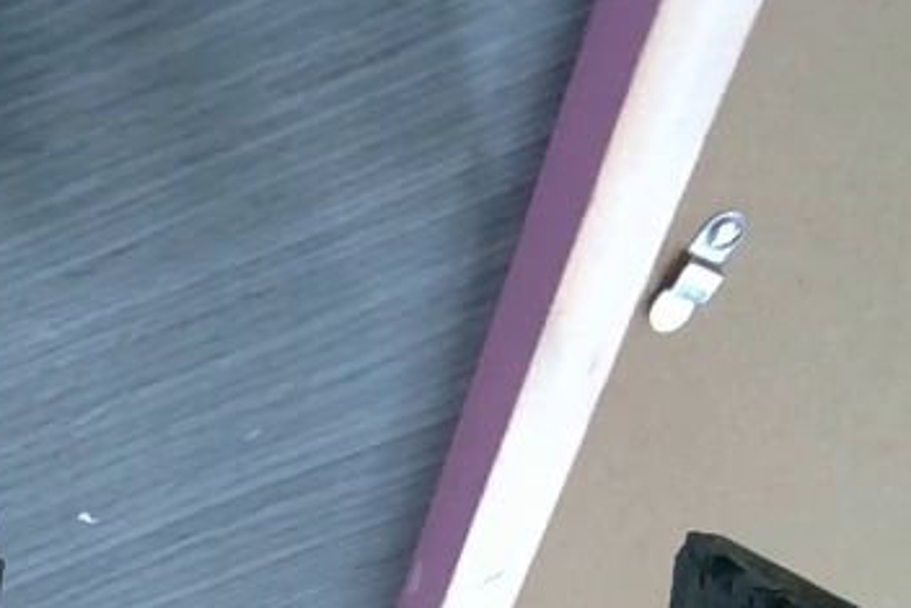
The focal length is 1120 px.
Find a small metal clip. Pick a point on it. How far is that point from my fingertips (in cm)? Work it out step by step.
Where the fingertips would meet: pixel (335, 543), depth ≈ 14.9 cm
Small metal clip: pixel (684, 298), depth ≈ 19.6 cm
Ahead = object depth − fingertip depth = 19.6 − 14.9 = 4.7 cm
Right of the fingertips ≈ 6.0 cm
Down from the fingertips ≈ -3.7 cm
Total distance = √(ahead² + right² + down²) = √(4.7² + 6.0² + (-3.7)²) = 8.5 cm
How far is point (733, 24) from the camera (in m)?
0.152
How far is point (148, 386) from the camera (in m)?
0.199
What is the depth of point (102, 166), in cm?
17.2
